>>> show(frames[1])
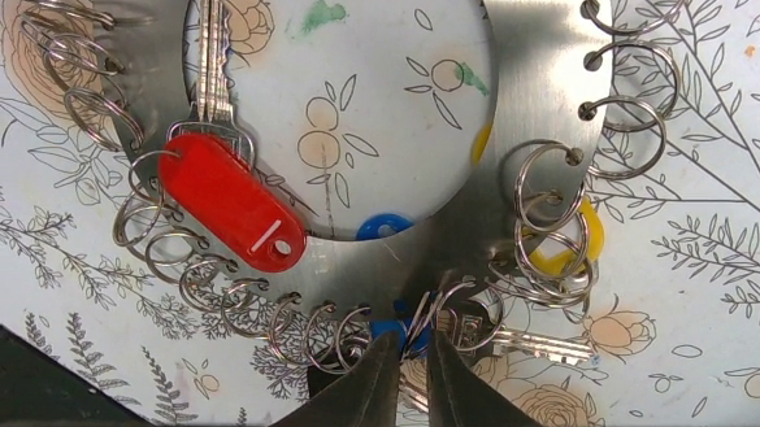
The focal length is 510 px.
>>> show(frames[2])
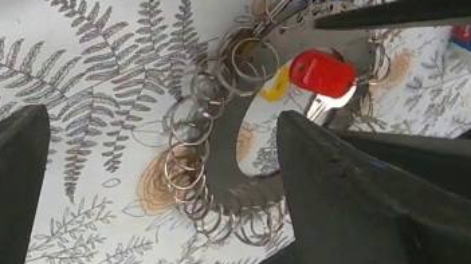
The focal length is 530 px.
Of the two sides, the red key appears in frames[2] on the right.
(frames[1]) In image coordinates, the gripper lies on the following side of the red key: right.
